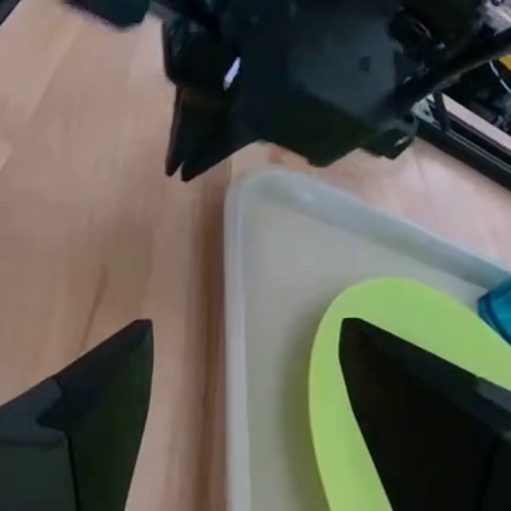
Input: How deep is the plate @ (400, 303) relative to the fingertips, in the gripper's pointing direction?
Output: Estimated 7.8 in.
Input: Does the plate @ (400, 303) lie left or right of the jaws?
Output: Pretty sure it's right.
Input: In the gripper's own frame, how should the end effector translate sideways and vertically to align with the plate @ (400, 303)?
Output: It's 5.1 in to the right and 3.5 in down in the gripper's frame.
